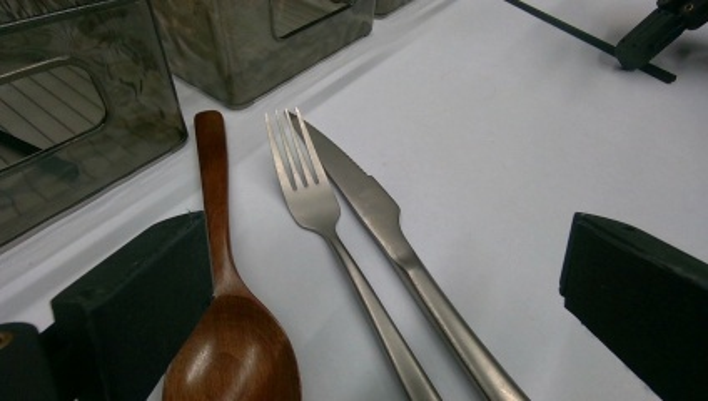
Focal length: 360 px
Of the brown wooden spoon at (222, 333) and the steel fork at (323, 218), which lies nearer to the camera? brown wooden spoon
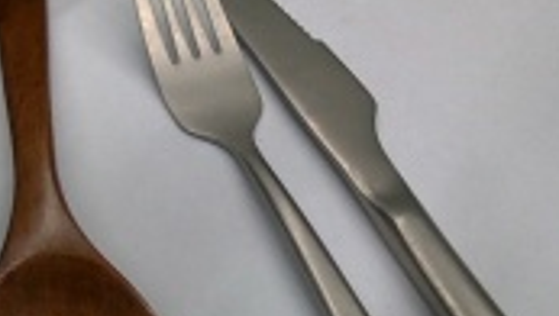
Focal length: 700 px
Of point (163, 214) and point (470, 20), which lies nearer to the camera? point (163, 214)
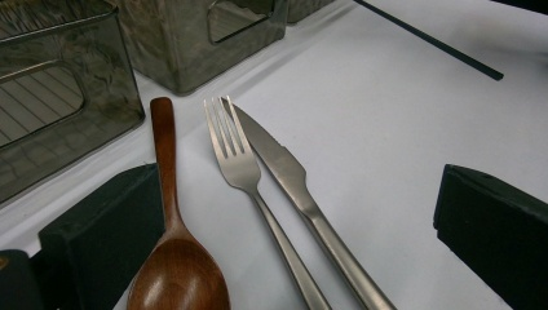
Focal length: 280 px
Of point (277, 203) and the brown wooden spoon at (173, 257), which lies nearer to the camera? brown wooden spoon at (173, 257)
